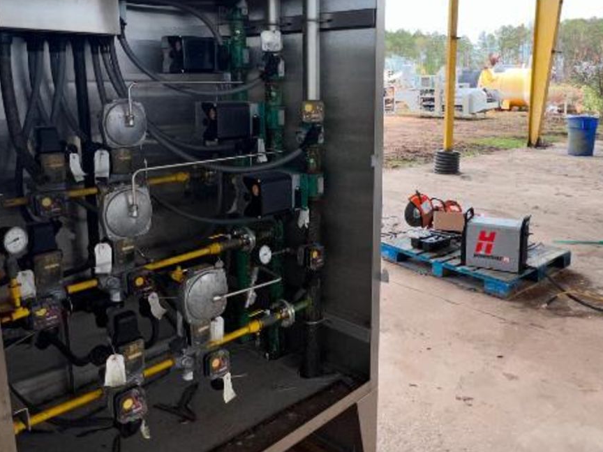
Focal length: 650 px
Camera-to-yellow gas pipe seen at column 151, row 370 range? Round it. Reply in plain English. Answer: About 202 centimeters from the camera.
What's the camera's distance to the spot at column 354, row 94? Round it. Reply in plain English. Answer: 241 centimeters, roughly.
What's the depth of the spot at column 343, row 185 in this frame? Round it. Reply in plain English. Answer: I'd estimate 250 centimeters.
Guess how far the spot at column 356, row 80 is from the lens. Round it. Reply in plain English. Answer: Close to 239 centimeters.
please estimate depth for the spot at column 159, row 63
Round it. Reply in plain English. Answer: 260 centimeters or so.
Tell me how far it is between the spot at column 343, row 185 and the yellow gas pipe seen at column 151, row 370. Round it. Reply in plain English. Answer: Roughly 96 centimeters in a straight line.
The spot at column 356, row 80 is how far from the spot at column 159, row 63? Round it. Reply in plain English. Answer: Roughly 82 centimeters.
